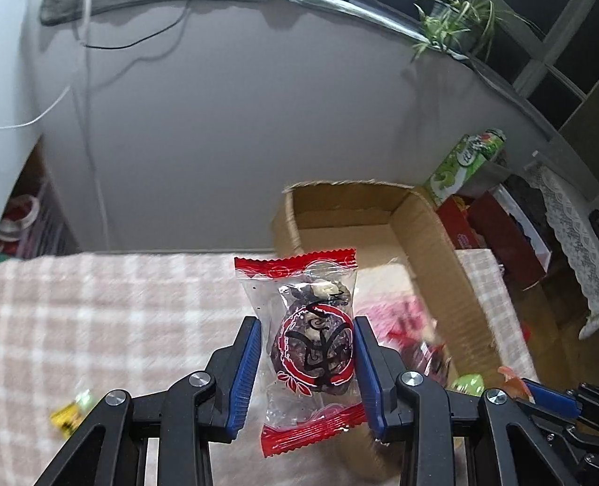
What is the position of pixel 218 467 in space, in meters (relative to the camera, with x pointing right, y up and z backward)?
(-0.062, -0.167, -0.162)

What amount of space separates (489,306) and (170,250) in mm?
898

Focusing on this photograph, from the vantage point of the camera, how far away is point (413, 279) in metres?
0.317

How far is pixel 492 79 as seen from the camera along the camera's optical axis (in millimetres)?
662

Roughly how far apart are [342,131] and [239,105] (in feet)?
0.836

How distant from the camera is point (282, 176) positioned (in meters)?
0.742

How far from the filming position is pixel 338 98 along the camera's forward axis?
0.573 metres

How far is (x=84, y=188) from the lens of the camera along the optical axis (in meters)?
0.584

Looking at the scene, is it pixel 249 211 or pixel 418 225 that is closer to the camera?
pixel 418 225

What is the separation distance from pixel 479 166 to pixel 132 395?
904mm

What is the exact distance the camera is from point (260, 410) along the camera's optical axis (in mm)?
198

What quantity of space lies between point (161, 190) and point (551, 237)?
1.372 meters

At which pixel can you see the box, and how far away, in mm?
(434,239), 297 mm

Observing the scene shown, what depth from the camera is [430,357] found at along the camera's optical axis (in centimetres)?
17.4

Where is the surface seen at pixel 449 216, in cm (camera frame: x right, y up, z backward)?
(45.9, 8.4, -79.7)

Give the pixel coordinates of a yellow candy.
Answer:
[70,414]

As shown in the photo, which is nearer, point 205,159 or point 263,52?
point 263,52

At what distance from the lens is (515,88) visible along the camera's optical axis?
1.360 metres

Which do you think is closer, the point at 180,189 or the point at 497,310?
the point at 497,310

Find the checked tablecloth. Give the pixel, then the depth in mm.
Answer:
(91, 314), 190 mm
